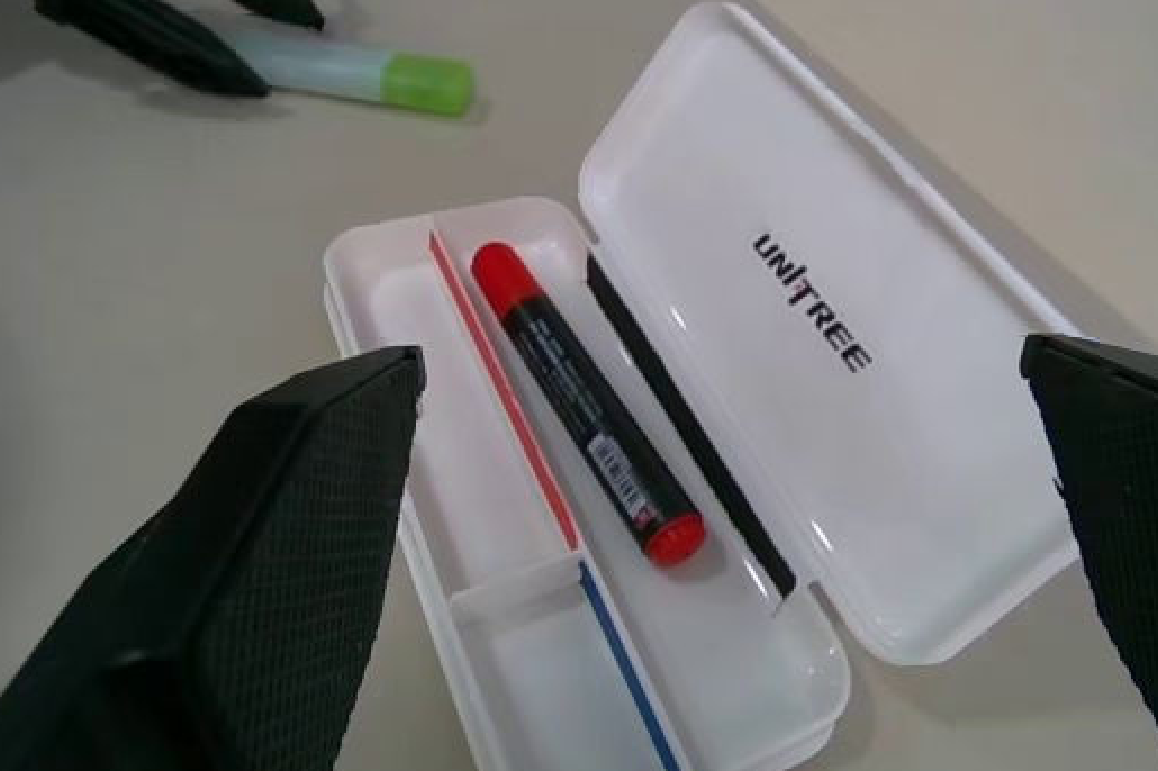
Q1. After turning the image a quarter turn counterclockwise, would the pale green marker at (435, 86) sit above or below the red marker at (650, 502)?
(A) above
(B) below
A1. B

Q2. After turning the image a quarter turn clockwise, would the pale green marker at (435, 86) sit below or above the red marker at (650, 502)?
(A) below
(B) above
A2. B

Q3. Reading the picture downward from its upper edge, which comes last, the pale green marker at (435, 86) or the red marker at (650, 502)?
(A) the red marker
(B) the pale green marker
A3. A

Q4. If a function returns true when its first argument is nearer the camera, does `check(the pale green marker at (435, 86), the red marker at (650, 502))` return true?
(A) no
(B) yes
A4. A

